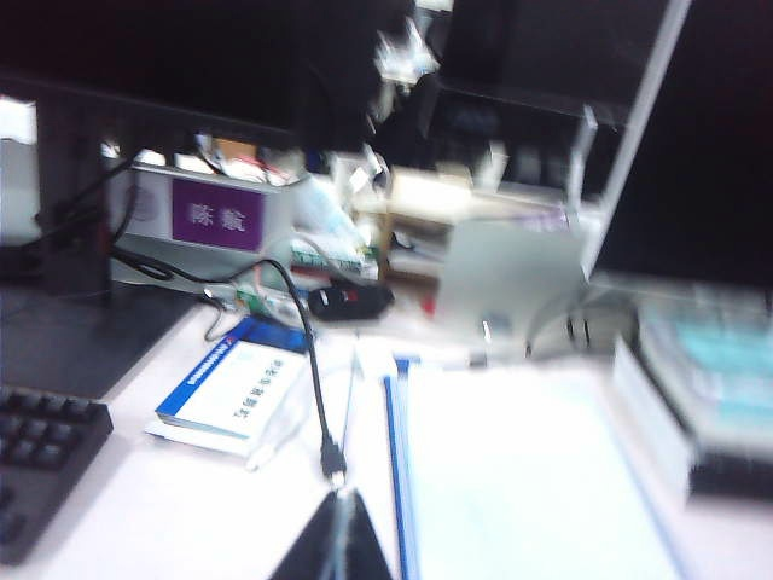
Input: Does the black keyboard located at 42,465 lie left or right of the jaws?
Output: Left.
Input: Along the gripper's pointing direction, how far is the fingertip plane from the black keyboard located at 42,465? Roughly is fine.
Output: ~229mm.
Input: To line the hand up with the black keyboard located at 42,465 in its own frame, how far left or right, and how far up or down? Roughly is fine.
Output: 257mm to the left and 233mm down.
